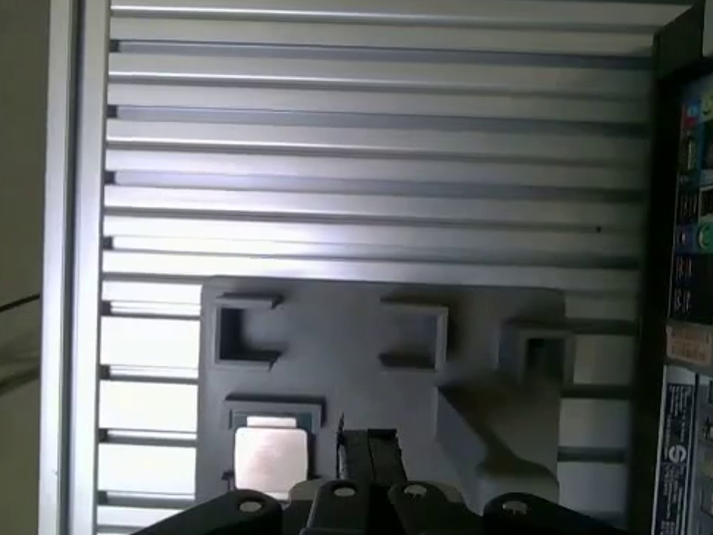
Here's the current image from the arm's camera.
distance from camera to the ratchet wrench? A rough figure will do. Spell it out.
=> Not in frame.
Give the pixel coordinates of the cpu.
=> (269, 454)
